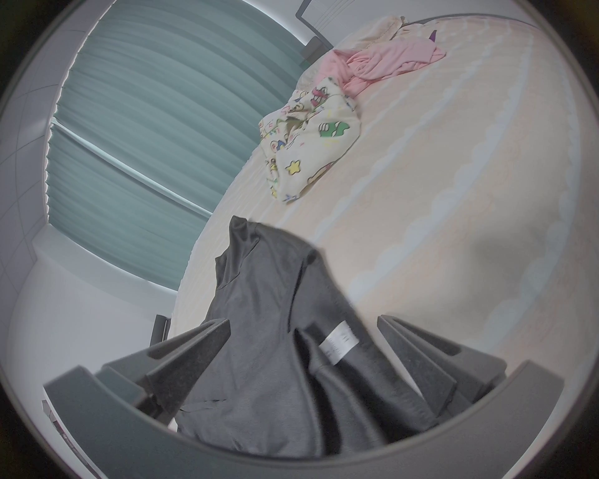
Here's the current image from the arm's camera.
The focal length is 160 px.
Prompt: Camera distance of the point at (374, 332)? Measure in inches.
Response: 3.7 inches.

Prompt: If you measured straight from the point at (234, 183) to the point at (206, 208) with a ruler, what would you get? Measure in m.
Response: 0.797 meters.

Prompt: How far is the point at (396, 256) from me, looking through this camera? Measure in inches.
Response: 4.1 inches.

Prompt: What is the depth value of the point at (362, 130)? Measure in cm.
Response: 19.7 centimeters.

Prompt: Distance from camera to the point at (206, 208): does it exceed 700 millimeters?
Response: Yes.

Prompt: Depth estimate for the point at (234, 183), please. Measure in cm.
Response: 96.6 centimeters.

